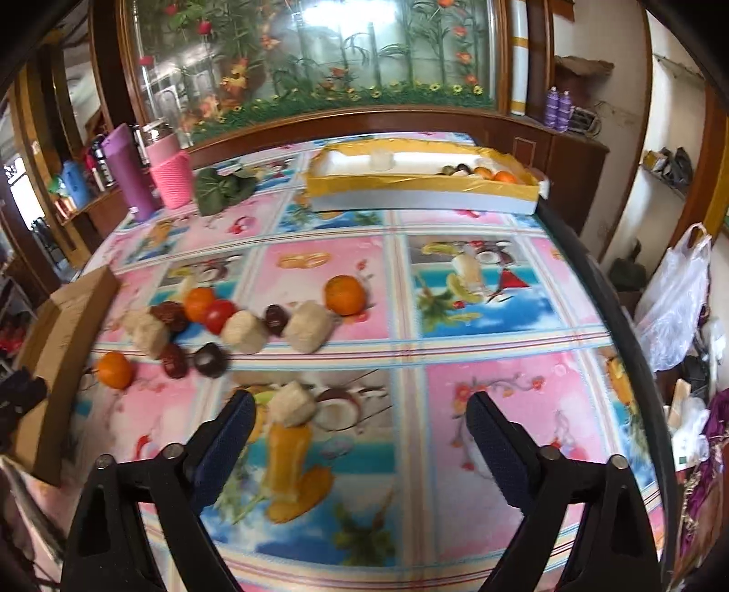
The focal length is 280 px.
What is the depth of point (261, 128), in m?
1.006
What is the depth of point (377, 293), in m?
0.229
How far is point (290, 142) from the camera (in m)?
1.077
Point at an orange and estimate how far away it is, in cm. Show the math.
Pixel: (345, 297)
Edges: (324, 295), (366, 295)
Span in pixels = 366 - 324 = 42 px
True span: about 3.1 cm
Distance from the camera = focal length * true span / span in pixels = 280 * 3.1 / 42 = 20.7 cm
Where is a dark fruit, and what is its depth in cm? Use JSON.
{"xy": [211, 360], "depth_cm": 17.9}
